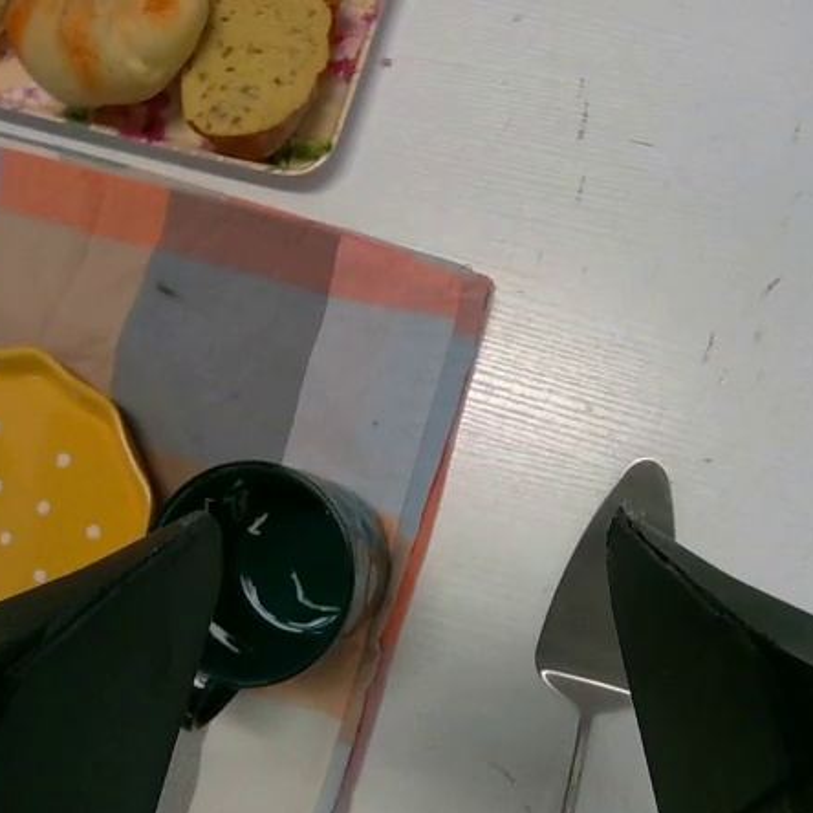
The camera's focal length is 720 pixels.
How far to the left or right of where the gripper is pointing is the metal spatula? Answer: right by 2.8 in
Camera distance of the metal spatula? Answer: approx. 13.6 in
